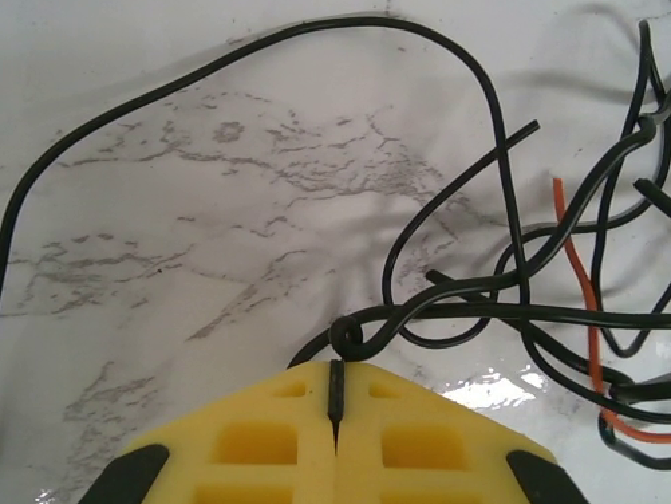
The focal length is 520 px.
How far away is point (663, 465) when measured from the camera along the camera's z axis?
13.4 centimetres

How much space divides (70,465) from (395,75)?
10.1cm

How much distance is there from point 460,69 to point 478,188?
0.026 meters

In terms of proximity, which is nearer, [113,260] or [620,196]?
[113,260]

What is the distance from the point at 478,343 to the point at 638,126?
0.205 ft

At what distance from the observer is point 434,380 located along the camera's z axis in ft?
0.387

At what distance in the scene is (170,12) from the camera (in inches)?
3.73

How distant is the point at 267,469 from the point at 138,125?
0.218 feet

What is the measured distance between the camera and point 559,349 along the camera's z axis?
0.117 m

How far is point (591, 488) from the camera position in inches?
5.22

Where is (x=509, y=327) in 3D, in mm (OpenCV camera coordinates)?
(40, 17, 121)

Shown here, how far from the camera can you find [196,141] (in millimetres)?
99

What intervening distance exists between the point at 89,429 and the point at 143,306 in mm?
26

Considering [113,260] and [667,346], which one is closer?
[113,260]

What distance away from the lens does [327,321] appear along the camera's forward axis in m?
0.110

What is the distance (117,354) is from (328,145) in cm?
5.8

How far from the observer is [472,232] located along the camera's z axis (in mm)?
115

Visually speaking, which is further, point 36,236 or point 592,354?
point 592,354

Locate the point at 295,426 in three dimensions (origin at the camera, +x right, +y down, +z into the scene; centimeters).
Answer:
(-0.5, 2.4, 7.1)

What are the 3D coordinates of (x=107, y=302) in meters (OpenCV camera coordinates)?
(-0.043, 0.010, 0.099)

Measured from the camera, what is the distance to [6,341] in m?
0.096
